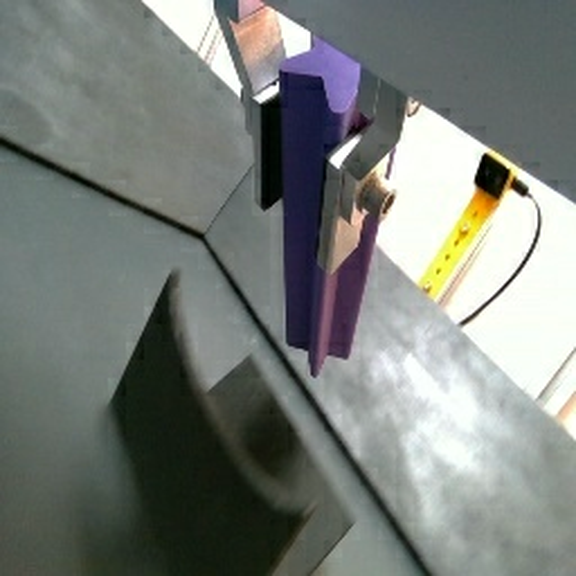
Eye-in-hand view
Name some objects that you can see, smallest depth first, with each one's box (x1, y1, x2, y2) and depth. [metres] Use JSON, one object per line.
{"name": "gray curved block", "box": [112, 274, 310, 576], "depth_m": 0.157}
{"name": "yellow metal bracket", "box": [418, 151, 518, 302], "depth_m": 0.473}

